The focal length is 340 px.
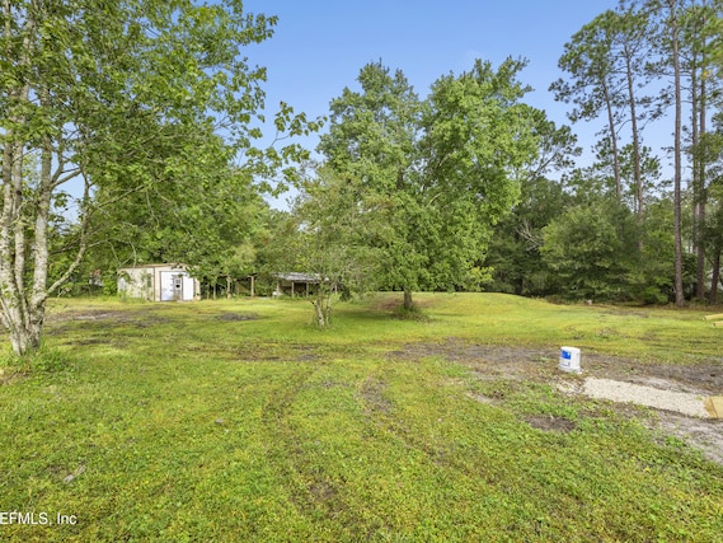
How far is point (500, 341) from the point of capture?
10.7m

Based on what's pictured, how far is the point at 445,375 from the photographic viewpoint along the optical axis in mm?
6731

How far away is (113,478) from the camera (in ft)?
10.1

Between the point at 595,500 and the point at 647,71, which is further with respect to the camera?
the point at 647,71

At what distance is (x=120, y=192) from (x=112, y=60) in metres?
2.26

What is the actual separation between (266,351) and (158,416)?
13.7 ft

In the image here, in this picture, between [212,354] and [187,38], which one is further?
[212,354]

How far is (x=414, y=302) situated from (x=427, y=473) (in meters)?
18.7

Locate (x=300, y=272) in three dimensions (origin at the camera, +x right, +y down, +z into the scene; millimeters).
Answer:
(-2218, 44, 11928)

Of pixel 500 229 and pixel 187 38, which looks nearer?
pixel 187 38

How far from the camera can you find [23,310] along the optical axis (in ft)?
18.6

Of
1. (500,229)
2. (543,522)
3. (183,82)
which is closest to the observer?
(543,522)

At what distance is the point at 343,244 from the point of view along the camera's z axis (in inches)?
456

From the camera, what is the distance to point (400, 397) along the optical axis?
546 cm

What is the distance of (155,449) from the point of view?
3.62m

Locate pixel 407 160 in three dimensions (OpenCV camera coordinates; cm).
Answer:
(188, -467, 1433)

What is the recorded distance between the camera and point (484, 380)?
6.44 meters

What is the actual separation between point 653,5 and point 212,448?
31718 mm

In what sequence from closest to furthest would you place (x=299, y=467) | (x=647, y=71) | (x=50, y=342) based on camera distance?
(x=299, y=467)
(x=50, y=342)
(x=647, y=71)

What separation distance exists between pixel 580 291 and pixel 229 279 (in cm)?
2651

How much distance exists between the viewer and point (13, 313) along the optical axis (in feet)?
18.2

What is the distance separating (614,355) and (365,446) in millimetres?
8034

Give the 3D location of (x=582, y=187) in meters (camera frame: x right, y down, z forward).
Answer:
(20.08, -7.67, 31.89)
